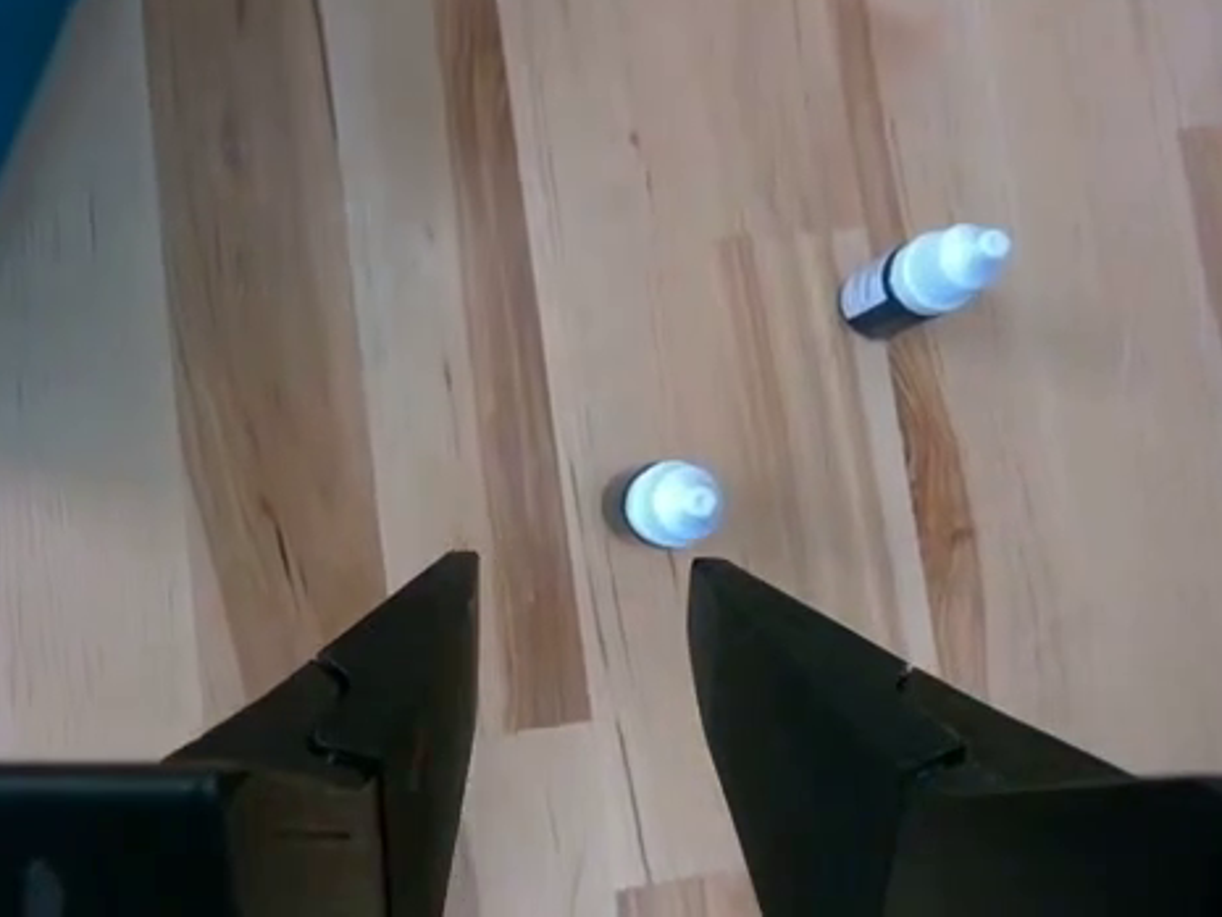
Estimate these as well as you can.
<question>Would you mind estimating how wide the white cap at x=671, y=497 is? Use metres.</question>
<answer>0.021 metres</answer>
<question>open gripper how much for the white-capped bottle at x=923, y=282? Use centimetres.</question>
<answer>1.7 centimetres</answer>
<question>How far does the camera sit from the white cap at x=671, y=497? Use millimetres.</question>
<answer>169 millimetres</answer>
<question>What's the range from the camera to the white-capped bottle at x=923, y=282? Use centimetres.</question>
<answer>18.4 centimetres</answer>
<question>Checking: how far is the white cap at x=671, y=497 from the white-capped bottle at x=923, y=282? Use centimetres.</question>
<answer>7.5 centimetres</answer>
